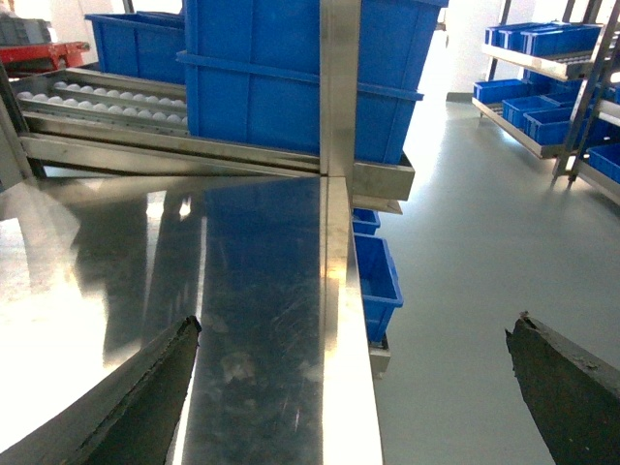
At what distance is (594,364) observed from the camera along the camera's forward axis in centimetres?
7.5

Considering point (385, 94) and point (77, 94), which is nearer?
point (385, 94)

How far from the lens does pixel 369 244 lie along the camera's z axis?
1.319 m

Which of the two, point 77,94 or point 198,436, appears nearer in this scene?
point 198,436

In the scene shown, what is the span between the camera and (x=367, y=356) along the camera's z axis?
36.2cm

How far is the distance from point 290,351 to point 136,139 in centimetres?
61.0

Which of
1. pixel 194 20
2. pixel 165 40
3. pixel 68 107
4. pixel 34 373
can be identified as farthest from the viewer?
pixel 165 40

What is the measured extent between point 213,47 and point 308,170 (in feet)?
0.946

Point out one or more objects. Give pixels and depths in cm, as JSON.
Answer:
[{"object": "steel table", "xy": [243, 292], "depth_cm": 44.6}]

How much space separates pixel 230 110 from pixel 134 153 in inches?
8.04

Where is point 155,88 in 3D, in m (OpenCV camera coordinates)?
(-0.466, -0.446, 1.130)

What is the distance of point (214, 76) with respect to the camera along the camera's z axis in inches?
29.40

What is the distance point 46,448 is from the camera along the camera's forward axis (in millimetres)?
62

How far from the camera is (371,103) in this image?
75.3 cm

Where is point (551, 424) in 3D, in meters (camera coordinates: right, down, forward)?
(0.051, 0.040, 0.083)

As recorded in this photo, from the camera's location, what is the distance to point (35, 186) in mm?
716

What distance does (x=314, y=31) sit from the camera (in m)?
0.691

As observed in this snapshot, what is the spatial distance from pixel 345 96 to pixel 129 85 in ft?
2.572
